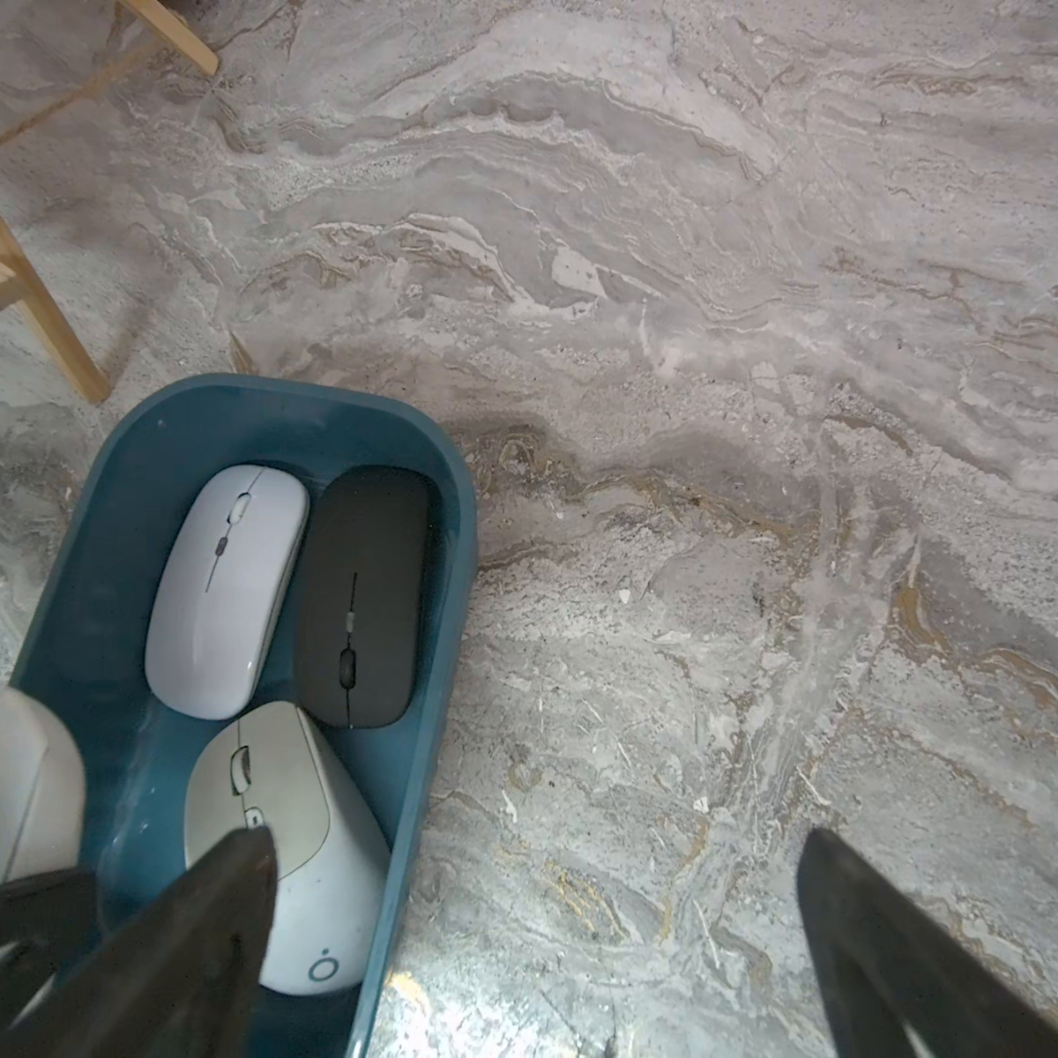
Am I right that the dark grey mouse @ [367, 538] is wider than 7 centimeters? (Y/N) N
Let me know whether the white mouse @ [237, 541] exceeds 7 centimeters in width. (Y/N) N
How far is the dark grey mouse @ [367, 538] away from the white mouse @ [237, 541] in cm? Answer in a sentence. The segment joining the dark grey mouse @ [367, 538] and the white mouse @ [237, 541] has a length of 6.1 centimeters.
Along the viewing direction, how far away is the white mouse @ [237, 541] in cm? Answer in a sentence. In camera coordinates, the white mouse @ [237, 541] has a depth of 26.9 centimeters.
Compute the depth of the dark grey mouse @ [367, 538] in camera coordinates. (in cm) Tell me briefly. The dark grey mouse @ [367, 538] sits 26.2 centimeters from the camera.
